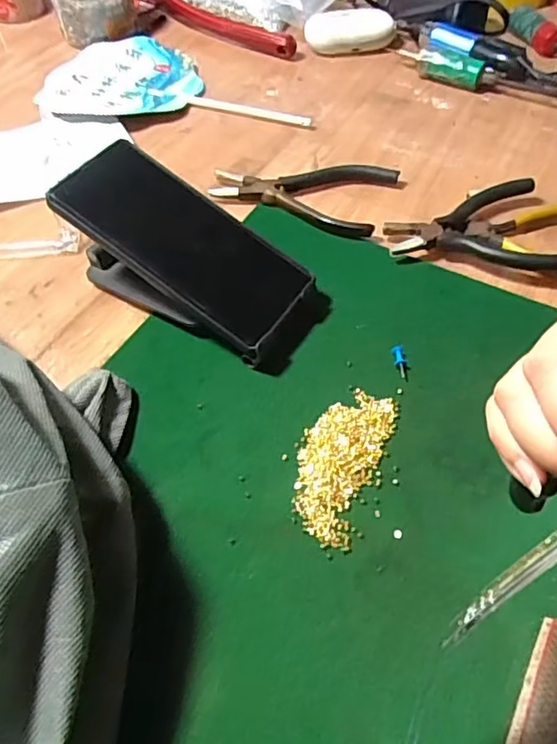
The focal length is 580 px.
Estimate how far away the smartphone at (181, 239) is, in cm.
37.2
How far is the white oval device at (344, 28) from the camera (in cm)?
59.0
